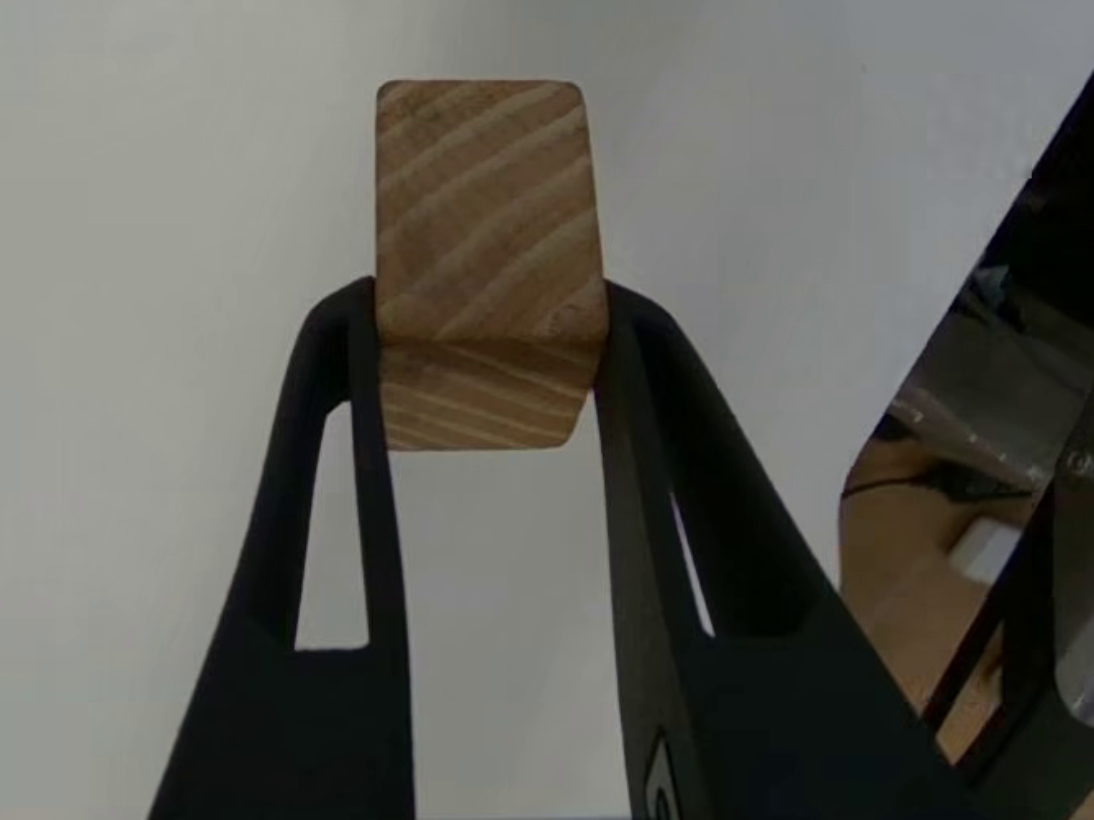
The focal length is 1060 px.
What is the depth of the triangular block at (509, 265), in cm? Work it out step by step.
Actual size: about 2.6 cm
Opposite edges: (375, 265), (601, 265)
Apparent size = 601 - 375 = 226 px
Depth = focal length * actual size / apparent size = 1060 * 2.6 / 226 = 12.2 cm
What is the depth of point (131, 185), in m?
0.300
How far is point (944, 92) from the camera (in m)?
0.292
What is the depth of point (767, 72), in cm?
28.9
